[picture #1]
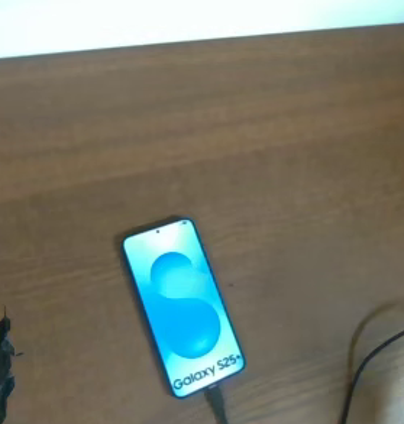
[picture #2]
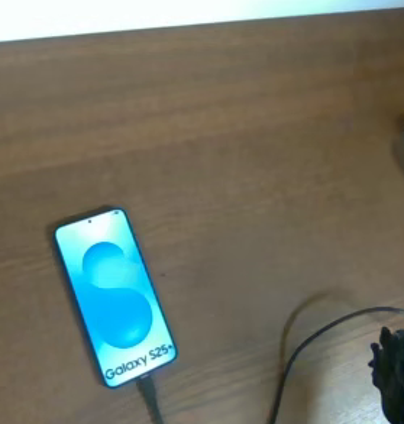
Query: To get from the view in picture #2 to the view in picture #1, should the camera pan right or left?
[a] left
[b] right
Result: a
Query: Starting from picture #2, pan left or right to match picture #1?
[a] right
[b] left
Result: b
